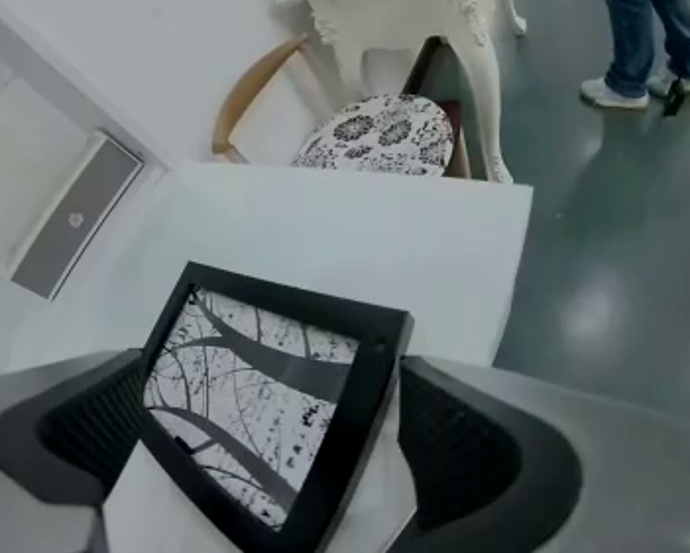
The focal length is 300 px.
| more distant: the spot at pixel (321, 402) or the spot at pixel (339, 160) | spot at pixel (339, 160) |
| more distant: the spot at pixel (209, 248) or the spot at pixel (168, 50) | spot at pixel (168, 50) |
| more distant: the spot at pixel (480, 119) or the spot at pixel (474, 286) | spot at pixel (480, 119) |
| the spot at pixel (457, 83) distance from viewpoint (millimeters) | 1129 |
